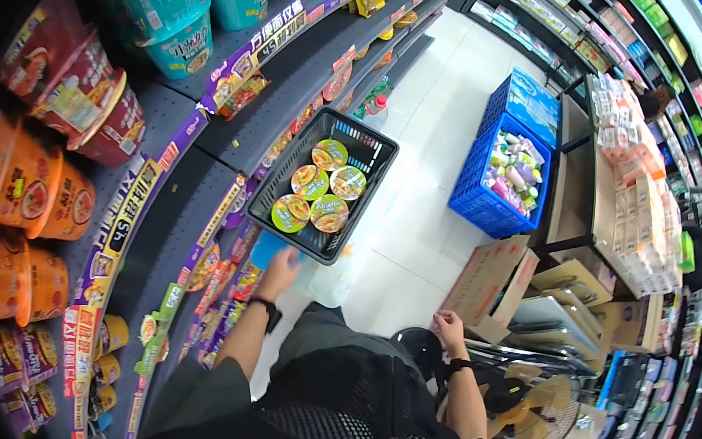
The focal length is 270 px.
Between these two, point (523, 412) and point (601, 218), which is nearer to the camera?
point (523, 412)

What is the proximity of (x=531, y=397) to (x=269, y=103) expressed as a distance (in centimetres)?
121.6

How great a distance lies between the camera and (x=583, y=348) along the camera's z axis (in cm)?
95.9

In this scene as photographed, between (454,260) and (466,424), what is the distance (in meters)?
1.283

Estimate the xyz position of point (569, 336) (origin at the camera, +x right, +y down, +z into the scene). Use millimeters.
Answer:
(1202, 634, 1007)

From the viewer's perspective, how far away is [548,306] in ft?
3.361

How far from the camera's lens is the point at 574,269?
1128mm

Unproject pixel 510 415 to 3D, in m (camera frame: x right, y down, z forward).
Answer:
(0.413, 0.517, 0.471)

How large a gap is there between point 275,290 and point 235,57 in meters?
0.490

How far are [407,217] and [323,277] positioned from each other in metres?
0.787

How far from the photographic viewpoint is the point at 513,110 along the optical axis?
4.817ft

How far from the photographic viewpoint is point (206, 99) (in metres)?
0.338

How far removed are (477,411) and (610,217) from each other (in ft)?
4.003

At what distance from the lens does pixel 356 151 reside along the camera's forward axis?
40.66 inches

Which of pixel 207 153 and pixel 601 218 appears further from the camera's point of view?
pixel 601 218

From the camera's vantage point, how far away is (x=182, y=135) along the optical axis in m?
0.331

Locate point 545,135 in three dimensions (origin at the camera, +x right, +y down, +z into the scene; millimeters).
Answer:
(1339, -622, 1452)

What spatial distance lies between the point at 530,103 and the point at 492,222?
96.7 centimetres

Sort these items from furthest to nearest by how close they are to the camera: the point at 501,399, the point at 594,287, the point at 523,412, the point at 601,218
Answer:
1. the point at 594,287
2. the point at 601,218
3. the point at 501,399
4. the point at 523,412

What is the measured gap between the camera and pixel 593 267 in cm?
107.2

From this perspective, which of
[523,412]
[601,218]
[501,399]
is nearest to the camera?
[523,412]

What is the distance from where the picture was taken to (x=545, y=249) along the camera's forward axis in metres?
1.213
